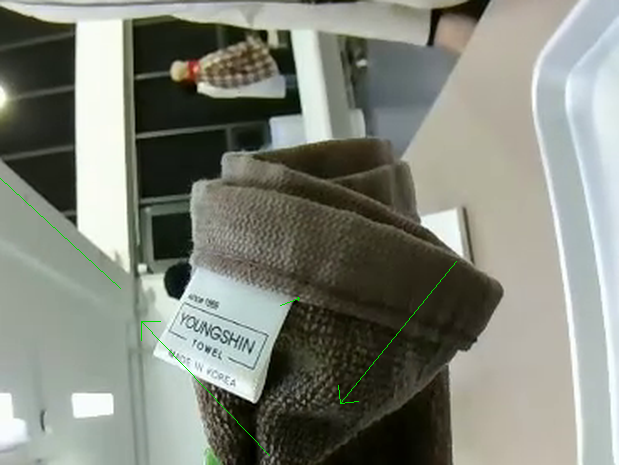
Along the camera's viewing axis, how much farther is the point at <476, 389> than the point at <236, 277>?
The point at <476, 389> is 62.9 cm farther back.
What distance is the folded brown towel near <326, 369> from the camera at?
Close to 11.3 cm.
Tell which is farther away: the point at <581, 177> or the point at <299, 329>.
It would be the point at <581, 177>.
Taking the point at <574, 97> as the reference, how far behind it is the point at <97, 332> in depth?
Approximately 426.2 cm.
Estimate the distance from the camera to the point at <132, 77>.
The depth is 529.6 cm.
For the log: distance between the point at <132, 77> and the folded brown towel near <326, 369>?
Roughly 561.5 cm.
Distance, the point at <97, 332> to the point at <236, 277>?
Straight line: 496.7 cm.
